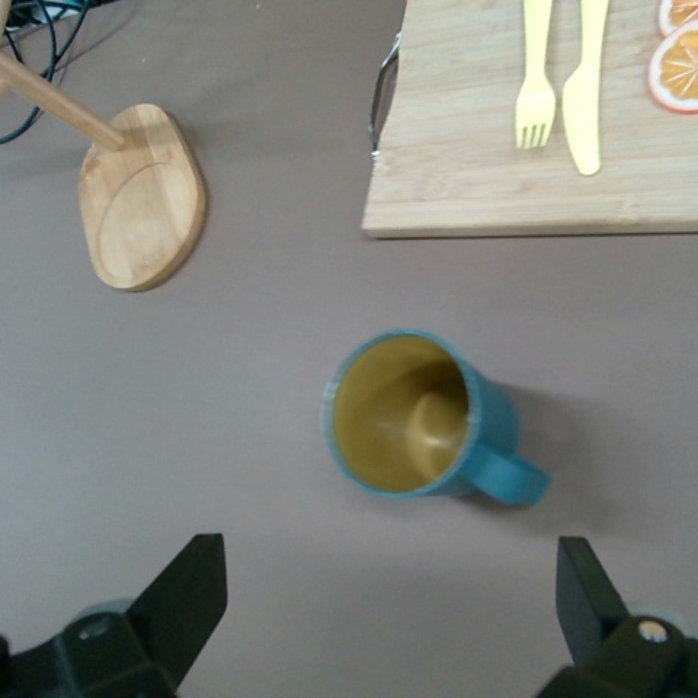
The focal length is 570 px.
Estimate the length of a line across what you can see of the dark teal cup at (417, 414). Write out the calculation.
True size ≈ 11.0 cm
Endpoints: (323, 409), (516, 421)
Size in the image = √((516 − 323)² + (421 − 409)²) = 193 px
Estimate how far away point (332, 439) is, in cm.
28.8
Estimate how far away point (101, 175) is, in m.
0.57
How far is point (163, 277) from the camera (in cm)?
50.5
